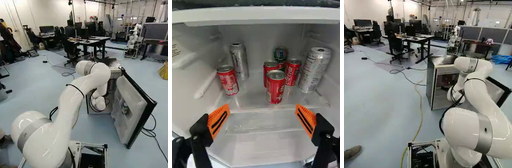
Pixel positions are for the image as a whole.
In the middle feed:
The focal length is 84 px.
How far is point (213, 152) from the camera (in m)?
0.281
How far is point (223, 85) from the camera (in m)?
0.290
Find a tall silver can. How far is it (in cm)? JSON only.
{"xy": [240, 62], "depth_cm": 34.3}
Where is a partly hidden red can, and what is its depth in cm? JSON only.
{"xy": [267, 67], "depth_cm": 29.6}
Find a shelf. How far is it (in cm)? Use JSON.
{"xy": [252, 97], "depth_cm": 32.7}
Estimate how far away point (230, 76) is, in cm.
27.7
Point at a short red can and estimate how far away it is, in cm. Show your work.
Position in the image: (228, 83)
Edge pixels: (223, 65), (234, 94)
Apparent size = sqrt((234 - 223)**2 + (94 - 65)**2) = 31 px
True size ~ 10.9 cm
Depth = focal length * true size / apparent size = 84 * 10.9 / 31 = 29.5 cm
